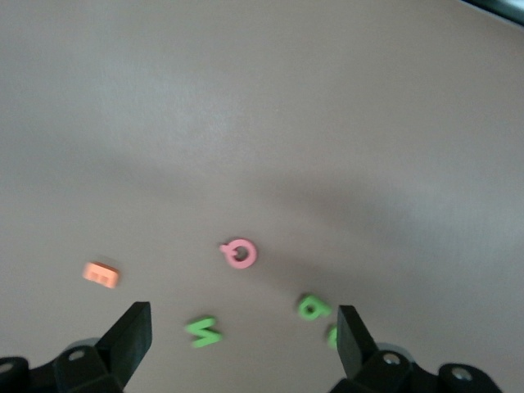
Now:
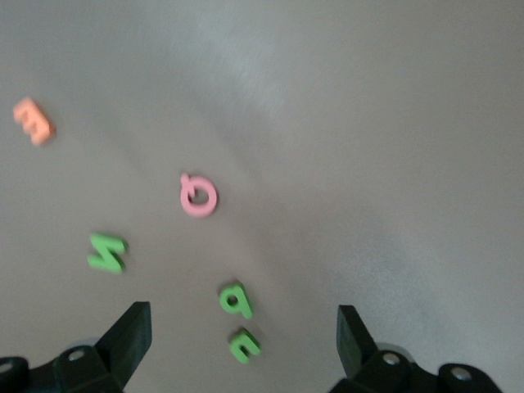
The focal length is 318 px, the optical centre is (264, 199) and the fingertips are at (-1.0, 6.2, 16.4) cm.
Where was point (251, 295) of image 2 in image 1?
[322, 296]
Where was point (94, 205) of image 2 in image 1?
[174, 304]
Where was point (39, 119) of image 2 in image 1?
[104, 271]
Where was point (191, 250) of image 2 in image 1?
[260, 292]
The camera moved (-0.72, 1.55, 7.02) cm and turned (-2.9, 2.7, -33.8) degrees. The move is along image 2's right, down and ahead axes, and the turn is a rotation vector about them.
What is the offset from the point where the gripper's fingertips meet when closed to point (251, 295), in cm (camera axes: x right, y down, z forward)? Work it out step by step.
Same point in image 1: (322, 296)
Lens distortion: small
Without the rotation = (322, 296) rotated by (2.9, -2.7, 33.8) degrees = (249, 290)
Shift in y = 290 - 295 = -5 px, too small to triangulate
Depth ≈ 29.9 cm
Right of the camera = (x - centre x) · depth / focal length = (251 - 264) · 29.9 / 318 = -1.2 cm
Down from the camera = (y - centre y) · depth / focal length = (295 - 199) · 29.9 / 318 = 9.0 cm
From the fingertips = (right, down, depth) - fingertips = (-1.2, 9.0, 29.9) - (-1.0, 6.2, 16.4) = (-0.2, 2.8, 13.5) cm
Between the fingers? no
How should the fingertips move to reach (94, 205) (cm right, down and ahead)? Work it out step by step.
Same point in image 1: (174, 304)
Lens distortion: small
Without the rotation = (174, 304) rotated by (2.9, -2.7, 33.8) degrees = (120, 217)
Shift in x = 120 - 94 = 26 px
Pixels from centre = 120 - 264 = -144 px
Depth = (focal length · move right - pixels from centre · move ahead) / shift = (318 · (-0.72) - (-144) · 7.02) / 26 = (-228.96 - (-1010.88)) / 26 = 781.92 / 26 = 30.1 cm
Right of the camera ≈ -16.3 cm
Down from the camera ≈ 0.5 cm
From the fingertips = (right, down, depth) - fingertips = (-16.3, 0.5, 30.1) - (-1.0, 6.2, 16.4) = (-15.3, -5.7, 13.7) cm
Between the fingers? no
